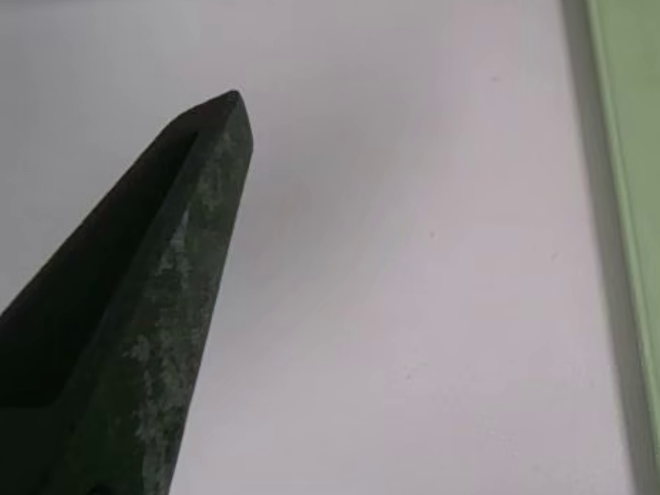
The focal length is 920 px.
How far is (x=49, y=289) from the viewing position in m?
0.093

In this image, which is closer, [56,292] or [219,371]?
[56,292]

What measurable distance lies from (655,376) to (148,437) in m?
0.213

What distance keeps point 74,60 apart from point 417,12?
11.4 cm

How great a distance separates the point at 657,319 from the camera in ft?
0.912

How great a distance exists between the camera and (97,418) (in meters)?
0.083

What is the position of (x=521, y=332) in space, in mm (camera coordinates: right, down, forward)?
(60, 27, 287)

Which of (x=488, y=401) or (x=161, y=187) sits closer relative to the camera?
(x=161, y=187)

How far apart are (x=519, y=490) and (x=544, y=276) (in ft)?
0.215

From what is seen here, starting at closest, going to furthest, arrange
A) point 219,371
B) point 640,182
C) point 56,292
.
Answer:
point 56,292 < point 640,182 < point 219,371

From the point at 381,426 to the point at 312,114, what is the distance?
10.1cm

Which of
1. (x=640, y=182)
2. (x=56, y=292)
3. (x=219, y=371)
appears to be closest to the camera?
(x=56, y=292)

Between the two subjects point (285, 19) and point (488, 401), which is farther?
point (285, 19)

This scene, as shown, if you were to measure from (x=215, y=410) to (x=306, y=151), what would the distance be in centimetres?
8.5

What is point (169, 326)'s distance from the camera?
100 millimetres

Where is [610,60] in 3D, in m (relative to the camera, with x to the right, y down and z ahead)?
(0.091, -0.061, 0.286)

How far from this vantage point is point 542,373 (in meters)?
0.285

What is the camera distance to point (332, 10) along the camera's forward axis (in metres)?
0.306

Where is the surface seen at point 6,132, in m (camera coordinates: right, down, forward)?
(-0.102, -0.038, 0.320)

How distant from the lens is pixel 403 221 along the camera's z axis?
11.66 inches

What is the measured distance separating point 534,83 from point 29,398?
0.238 meters

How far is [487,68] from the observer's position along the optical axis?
295mm

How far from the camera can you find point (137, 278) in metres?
0.094
